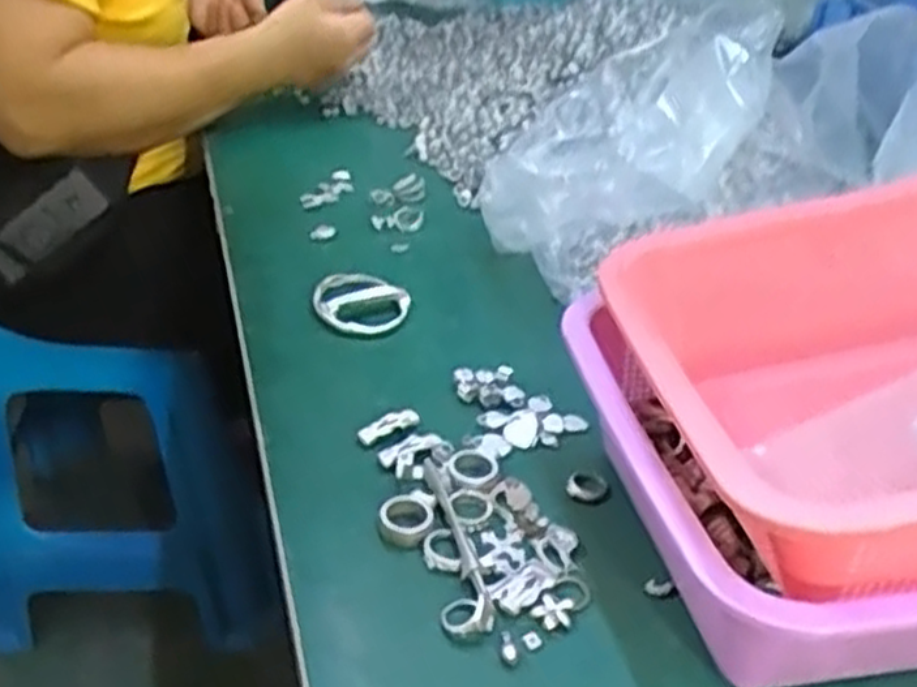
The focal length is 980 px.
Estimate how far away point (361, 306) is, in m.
0.613
